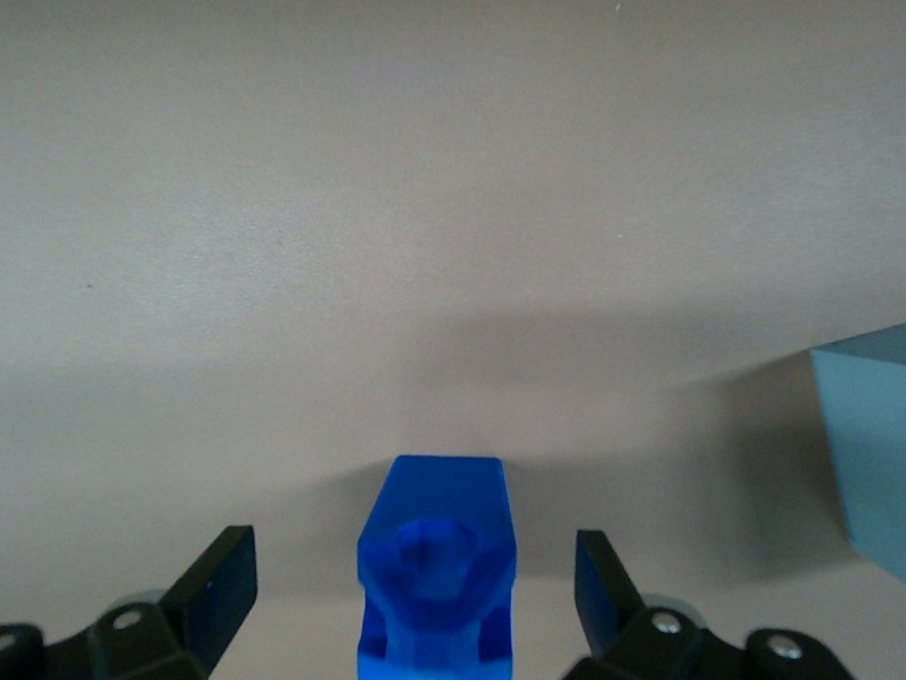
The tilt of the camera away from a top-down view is 5°.
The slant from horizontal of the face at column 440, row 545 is 56°.
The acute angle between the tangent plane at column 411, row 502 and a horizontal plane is 89°.
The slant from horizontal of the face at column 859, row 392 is 89°.
